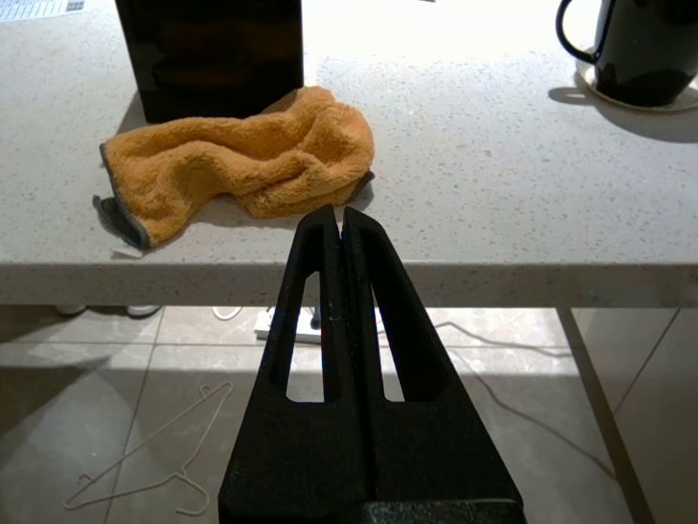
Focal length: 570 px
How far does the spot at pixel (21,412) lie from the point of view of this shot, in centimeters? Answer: 134.6
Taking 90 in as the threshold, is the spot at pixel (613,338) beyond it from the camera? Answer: no
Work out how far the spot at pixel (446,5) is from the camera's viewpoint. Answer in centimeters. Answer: 67.0
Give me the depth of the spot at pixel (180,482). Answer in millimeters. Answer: 1231
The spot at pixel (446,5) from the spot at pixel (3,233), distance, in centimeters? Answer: 54.4
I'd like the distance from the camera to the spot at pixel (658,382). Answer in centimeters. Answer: 121.2
